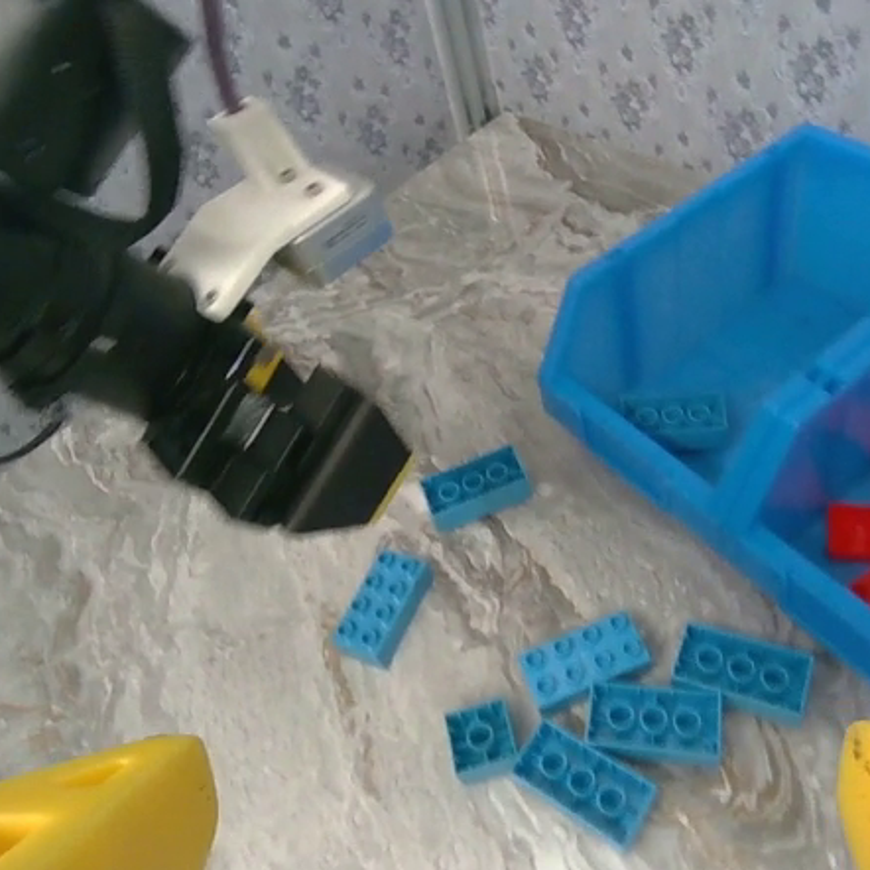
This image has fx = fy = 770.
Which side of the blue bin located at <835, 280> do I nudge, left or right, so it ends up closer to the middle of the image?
right

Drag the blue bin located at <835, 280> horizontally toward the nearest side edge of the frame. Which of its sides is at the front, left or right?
right

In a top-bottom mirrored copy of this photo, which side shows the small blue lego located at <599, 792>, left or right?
right

